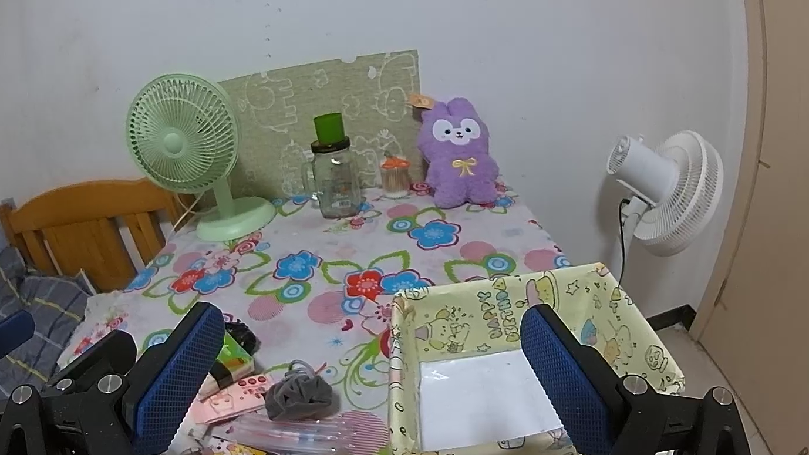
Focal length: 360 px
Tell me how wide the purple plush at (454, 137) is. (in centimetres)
11.7cm
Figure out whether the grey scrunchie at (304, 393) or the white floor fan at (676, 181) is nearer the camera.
The grey scrunchie
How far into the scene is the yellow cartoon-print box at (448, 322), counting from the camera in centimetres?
29.5cm
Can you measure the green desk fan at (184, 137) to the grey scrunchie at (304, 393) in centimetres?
43.8cm
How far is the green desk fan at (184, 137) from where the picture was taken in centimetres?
51.7cm
